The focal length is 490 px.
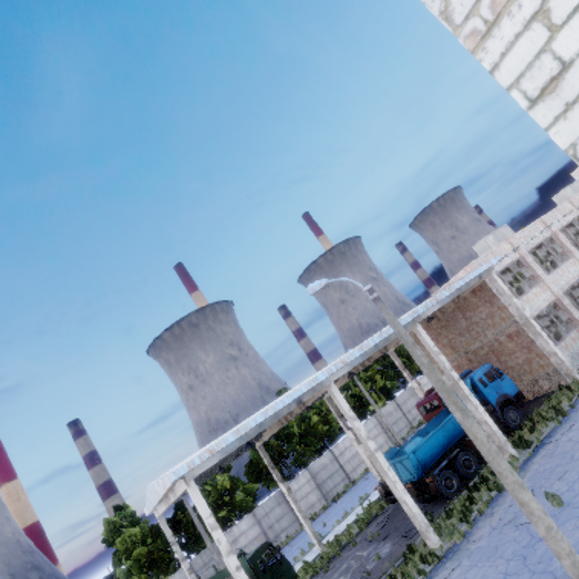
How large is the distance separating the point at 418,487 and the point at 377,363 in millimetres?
34274

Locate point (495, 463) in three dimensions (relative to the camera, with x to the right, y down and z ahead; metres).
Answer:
(5.13, 4.23, 12.10)

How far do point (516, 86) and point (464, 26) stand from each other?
77 cm

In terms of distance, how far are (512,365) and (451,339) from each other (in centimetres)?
463

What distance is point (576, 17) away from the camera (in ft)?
11.7

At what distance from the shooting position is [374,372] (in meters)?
55.7

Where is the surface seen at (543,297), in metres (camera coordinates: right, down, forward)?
(16.45, 0.46, 30.59)

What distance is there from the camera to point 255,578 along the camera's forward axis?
73.2 ft

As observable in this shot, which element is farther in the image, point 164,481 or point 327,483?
point 327,483

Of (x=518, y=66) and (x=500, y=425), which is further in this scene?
(x=500, y=425)

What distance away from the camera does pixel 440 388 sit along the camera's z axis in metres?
12.6

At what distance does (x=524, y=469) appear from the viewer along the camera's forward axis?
2124 cm

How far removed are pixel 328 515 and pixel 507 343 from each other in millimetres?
21749

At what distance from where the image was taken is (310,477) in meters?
46.4

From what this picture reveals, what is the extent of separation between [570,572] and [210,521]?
460 inches

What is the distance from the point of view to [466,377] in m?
28.4

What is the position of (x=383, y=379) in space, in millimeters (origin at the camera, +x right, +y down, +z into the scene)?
(11160, 10119, 56900)

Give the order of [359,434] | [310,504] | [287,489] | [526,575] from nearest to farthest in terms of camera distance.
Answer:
[526,575], [359,434], [287,489], [310,504]

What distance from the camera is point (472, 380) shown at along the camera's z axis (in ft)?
90.6

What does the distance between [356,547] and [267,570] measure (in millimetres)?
7015

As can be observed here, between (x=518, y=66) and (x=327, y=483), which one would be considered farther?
(x=327, y=483)

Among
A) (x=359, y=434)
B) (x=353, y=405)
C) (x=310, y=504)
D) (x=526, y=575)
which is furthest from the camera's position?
(x=353, y=405)

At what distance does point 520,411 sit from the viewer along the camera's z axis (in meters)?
30.2
